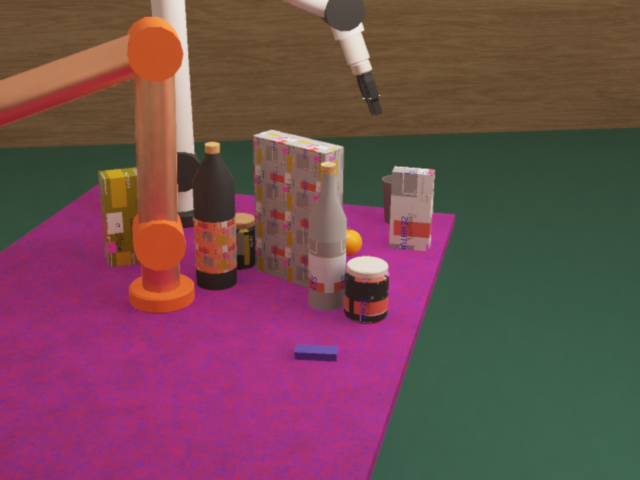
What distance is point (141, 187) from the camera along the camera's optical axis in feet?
6.161

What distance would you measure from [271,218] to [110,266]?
389mm

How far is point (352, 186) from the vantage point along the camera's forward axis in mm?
4891

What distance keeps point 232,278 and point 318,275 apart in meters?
0.220

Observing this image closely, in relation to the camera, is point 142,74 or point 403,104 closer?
point 142,74

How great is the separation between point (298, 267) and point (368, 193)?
2766 mm

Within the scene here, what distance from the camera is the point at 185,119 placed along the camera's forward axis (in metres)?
2.305

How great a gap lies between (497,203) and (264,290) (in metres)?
2.821

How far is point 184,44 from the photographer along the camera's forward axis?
2248 millimetres

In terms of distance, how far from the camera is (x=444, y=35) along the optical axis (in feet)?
18.305

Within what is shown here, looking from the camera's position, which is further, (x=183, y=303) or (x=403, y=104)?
(x=403, y=104)

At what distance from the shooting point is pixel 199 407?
1.620 metres

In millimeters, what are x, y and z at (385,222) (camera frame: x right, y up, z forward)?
(166, 44, 2425)

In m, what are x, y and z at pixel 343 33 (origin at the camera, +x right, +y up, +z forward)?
(0.058, 0.509, 2.363)

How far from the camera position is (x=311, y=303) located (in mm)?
1975

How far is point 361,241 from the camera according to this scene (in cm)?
221.8

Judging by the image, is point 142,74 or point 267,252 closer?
point 142,74

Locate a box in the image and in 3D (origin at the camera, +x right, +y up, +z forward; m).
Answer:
[288, 200], at (-0.066, 0.083, 2.020)
